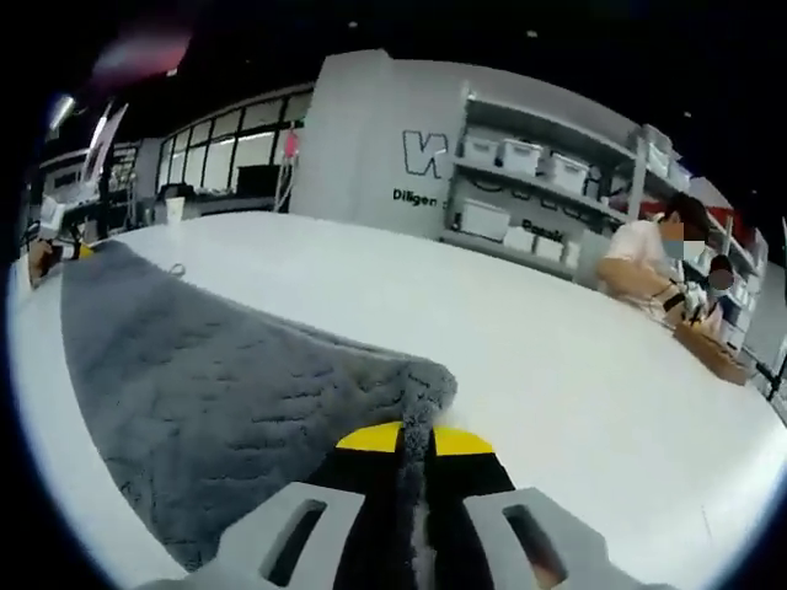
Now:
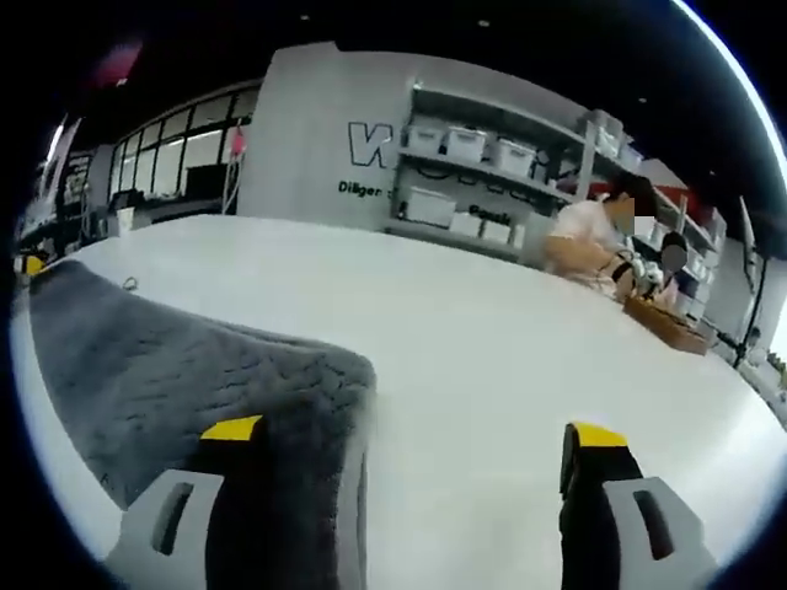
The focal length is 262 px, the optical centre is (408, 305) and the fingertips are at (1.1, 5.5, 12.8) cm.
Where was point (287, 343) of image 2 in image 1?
[362, 349]
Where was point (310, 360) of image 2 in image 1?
[392, 371]
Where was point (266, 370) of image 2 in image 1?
[342, 380]
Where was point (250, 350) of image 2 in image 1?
[320, 355]
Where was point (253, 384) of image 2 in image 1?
[328, 395]
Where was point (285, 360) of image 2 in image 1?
[363, 369]
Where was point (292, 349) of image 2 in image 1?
[369, 357]
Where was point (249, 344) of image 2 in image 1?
[317, 347]
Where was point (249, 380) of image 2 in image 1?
[322, 390]
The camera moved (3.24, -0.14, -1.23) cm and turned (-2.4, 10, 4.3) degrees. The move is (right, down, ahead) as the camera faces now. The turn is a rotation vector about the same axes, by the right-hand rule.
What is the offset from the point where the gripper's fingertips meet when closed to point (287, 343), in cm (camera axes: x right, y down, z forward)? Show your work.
Match in image 1: (362, 349)
Lens distortion: too large to triangulate
Depth by eye: about 18.5 cm
Right of the camera: about -9.4 cm
Down from the camera: about 2.9 cm
Offset = (right, down, depth) - fingertips = (-9.4, 2.9, 18.5) - (1.1, 5.5, 12.8) = (-10.5, -2.6, 5.7) cm
Between the fingers? no
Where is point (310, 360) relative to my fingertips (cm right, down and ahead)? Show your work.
Match in image 1: (392, 371)
Lens distortion: too large to triangulate
Depth by eye: about 16.7 cm
Right of the camera: about -6.7 cm
Down from the camera: about 3.8 cm
Offset = (right, down, depth) - fingertips = (-6.7, 3.8, 16.7) - (1.1, 5.5, 12.8) = (-7.8, -1.7, 3.9) cm
Between the fingers? no
